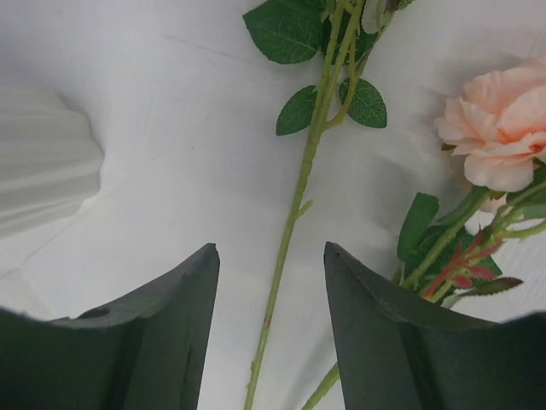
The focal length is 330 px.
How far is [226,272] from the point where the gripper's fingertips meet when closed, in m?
0.08

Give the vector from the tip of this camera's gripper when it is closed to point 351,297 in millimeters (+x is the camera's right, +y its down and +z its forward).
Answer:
(24, 8, -55)

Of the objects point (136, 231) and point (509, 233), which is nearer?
point (509, 233)

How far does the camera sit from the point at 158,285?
0.307 ft

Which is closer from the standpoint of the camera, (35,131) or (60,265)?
(35,131)

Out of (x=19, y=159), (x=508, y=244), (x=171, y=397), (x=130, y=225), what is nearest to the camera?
(x=171, y=397)

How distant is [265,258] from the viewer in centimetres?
20.9

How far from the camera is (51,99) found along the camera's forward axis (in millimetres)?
198

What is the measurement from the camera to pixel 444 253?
0.16m

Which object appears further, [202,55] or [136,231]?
[136,231]

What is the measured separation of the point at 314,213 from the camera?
0.20m

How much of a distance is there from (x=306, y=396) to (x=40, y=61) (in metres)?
0.28

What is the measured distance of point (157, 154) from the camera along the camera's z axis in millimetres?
204

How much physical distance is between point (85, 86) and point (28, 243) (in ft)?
0.40

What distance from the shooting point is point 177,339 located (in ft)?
0.28

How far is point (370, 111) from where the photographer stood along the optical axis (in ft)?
0.58

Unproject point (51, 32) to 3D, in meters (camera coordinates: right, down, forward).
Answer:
(-0.133, -0.106, 0.197)

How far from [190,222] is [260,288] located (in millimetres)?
61

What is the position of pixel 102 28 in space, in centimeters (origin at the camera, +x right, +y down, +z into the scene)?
(-9.9, -10.5, 19.1)

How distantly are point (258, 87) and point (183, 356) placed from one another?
144 mm

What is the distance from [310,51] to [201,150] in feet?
0.27

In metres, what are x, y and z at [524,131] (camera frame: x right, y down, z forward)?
(0.100, -0.031, 0.131)

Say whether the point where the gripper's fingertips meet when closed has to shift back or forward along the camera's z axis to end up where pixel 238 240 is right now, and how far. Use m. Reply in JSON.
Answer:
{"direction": "forward", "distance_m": 0.060}

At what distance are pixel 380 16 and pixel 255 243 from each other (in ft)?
0.46

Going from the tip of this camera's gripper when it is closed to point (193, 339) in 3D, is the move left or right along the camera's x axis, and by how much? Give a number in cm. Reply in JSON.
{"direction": "left", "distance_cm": 2.3}

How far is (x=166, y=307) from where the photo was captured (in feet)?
0.26

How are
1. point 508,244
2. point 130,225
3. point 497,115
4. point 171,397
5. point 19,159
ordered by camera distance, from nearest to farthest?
1. point 171,397
2. point 497,115
3. point 19,159
4. point 508,244
5. point 130,225
